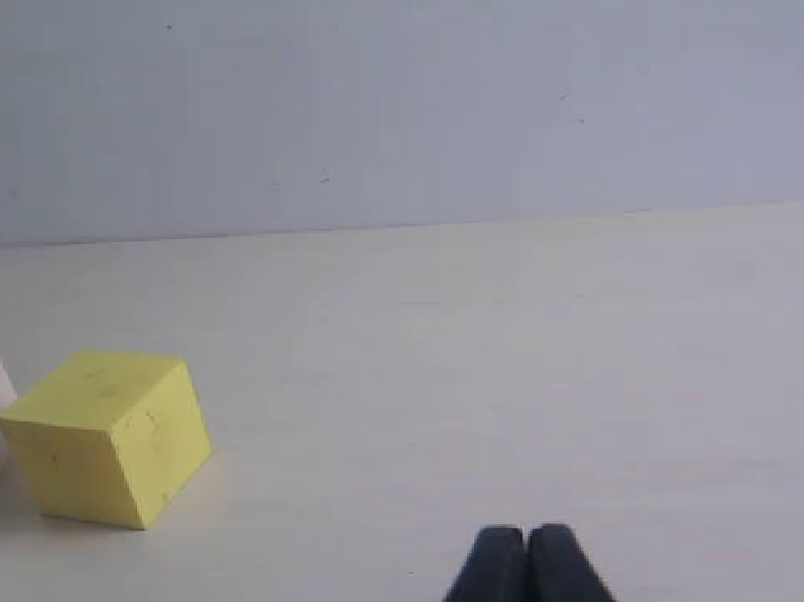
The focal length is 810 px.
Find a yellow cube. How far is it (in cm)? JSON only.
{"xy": [106, 436], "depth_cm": 36.0}
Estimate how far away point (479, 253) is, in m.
0.641
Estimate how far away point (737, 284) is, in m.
0.581
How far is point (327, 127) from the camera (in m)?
0.643
